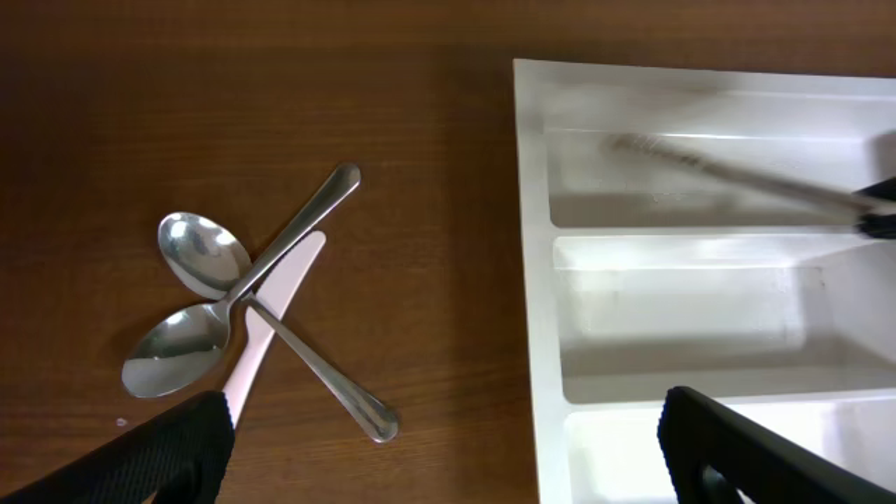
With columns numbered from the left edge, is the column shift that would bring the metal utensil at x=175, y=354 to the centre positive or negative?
positive
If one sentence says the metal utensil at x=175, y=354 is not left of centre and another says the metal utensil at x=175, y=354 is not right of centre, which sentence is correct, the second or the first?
the second
